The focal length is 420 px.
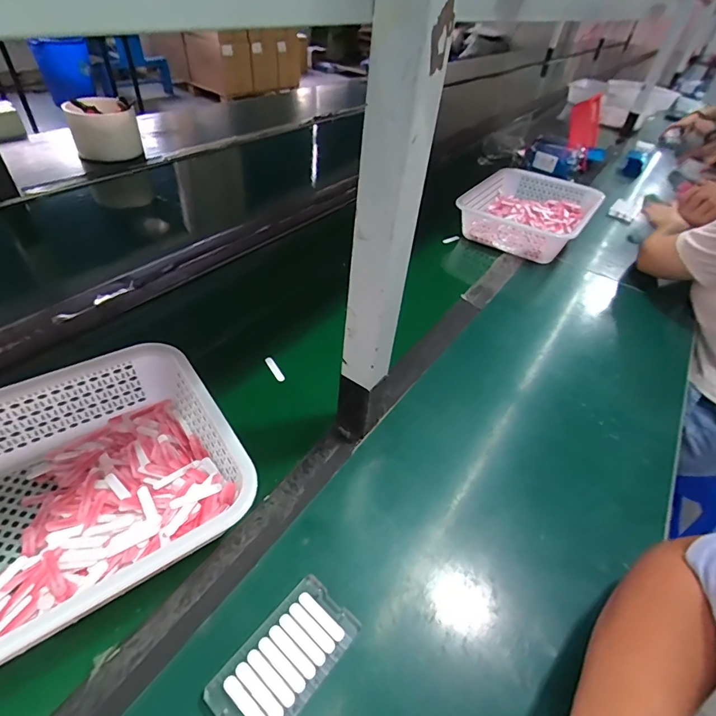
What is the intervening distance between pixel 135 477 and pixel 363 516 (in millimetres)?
250

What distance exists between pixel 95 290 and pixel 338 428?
1.614 ft

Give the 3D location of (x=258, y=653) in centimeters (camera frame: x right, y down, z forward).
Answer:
(-8.5, 25.1, 35.9)

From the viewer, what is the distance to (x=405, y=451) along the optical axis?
21.09 inches

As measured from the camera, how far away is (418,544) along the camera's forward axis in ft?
1.482

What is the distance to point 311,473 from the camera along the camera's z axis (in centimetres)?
50.0

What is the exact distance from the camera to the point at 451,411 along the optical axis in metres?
0.598

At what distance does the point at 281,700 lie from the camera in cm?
33.9

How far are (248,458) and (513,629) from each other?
0.303 m

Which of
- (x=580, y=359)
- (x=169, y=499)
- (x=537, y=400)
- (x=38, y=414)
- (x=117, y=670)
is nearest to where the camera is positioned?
(x=117, y=670)

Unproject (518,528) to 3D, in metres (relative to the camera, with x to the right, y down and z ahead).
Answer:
(0.184, 0.196, 0.486)

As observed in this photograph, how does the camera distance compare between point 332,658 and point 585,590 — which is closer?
point 332,658

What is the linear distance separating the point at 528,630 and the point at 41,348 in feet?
2.392

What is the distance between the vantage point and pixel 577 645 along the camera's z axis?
404mm

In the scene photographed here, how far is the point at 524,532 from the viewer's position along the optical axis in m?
0.482

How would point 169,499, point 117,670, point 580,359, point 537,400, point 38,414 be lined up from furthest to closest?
point 580,359 → point 537,400 → point 38,414 → point 169,499 → point 117,670

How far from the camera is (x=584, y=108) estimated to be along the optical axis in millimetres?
1472

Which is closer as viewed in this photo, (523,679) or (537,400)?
(523,679)

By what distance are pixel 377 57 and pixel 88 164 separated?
114.5 centimetres

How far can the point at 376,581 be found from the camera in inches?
16.50

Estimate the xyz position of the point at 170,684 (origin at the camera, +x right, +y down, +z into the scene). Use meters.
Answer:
(-0.154, 0.269, 0.348)

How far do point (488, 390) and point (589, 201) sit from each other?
31.18 inches
